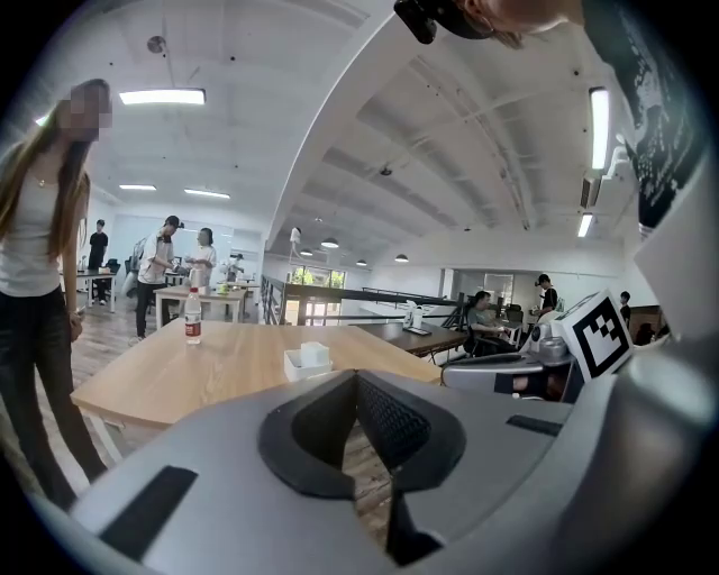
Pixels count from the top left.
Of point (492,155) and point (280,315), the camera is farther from point (492,155).
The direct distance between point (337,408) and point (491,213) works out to 5.90m.
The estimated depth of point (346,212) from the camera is 5.14m.
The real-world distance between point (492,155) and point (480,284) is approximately 4.80m.
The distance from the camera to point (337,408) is 0.08m.
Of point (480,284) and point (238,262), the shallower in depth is point (238,262).
